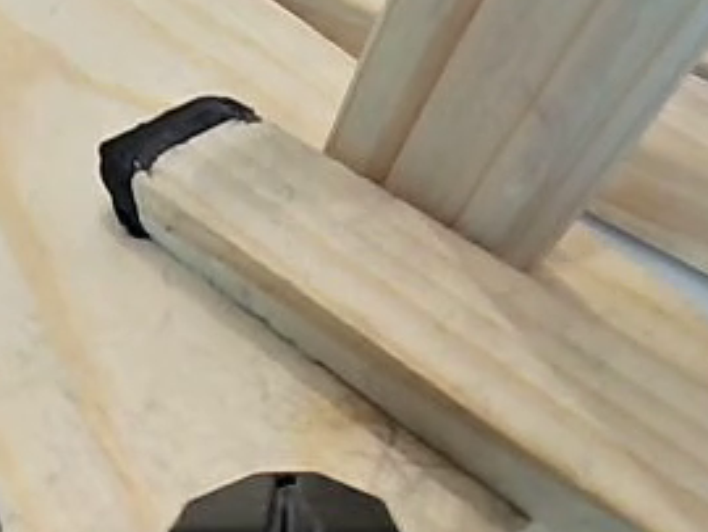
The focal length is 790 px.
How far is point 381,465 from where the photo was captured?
0.315ft

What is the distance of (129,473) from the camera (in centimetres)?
8.9

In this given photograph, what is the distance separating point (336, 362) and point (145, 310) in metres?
0.029

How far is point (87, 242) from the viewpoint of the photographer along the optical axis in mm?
120

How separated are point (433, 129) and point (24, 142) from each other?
0.068 meters

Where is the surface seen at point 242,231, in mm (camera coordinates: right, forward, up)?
(-15, 110, 4)

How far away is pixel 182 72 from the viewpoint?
15.5cm

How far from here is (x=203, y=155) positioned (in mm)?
118

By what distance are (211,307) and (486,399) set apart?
0.042 m

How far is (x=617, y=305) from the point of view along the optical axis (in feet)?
0.396

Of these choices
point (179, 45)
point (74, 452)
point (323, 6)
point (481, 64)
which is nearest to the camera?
point (74, 452)

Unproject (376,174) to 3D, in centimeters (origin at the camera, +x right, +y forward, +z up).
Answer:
(0.3, 12.4, 1.3)

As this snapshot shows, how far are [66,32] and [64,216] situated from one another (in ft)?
0.177

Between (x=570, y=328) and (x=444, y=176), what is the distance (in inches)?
1.15

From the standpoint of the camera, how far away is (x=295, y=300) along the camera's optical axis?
0.106m

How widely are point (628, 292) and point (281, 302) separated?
0.169 ft

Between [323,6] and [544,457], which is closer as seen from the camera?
[544,457]

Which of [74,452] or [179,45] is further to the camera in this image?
[179,45]

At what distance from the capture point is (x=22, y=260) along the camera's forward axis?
11.5cm

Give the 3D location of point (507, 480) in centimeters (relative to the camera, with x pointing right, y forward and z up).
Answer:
(1.8, 9.4, -2.5)

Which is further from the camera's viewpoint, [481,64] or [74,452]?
[481,64]

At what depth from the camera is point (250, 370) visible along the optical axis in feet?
0.343

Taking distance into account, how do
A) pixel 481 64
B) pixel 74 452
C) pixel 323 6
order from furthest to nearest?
1. pixel 323 6
2. pixel 481 64
3. pixel 74 452
